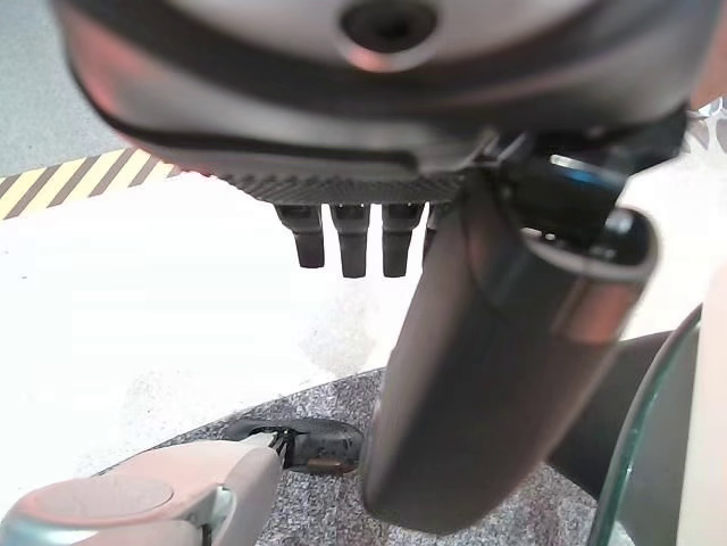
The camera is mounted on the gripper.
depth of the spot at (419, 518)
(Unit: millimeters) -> 108 mm
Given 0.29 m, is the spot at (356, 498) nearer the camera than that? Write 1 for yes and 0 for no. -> 0
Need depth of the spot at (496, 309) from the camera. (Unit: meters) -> 0.071 m
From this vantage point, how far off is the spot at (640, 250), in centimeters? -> 6.4 cm
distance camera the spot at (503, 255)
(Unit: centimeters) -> 6.5 cm
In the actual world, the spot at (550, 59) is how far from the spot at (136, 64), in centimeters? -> 5.8 cm
